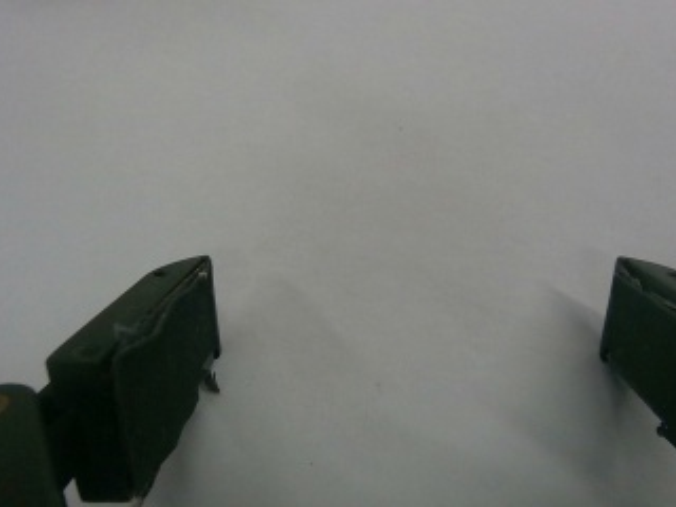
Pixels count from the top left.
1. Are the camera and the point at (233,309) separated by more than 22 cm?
No
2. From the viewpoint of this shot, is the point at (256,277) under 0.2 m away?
Yes
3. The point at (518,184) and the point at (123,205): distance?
Approximately 10 cm.
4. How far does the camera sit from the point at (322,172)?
Roughly 12 cm.
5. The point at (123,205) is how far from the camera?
12 cm, roughly.
